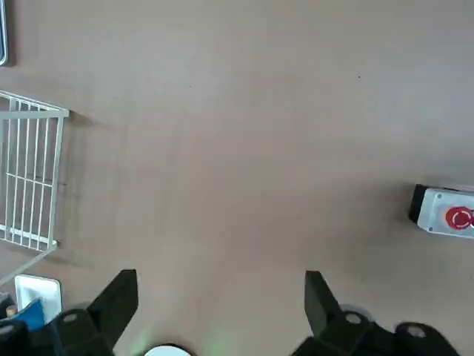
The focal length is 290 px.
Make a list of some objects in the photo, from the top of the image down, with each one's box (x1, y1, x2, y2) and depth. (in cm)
1. white wire rack: [0, 90, 70, 286]; 57.3 cm
2. red emergency stop button: [445, 206, 473, 230]; 45.7 cm
3. metal-rimmed tray: [15, 274, 62, 323]; 67.4 cm

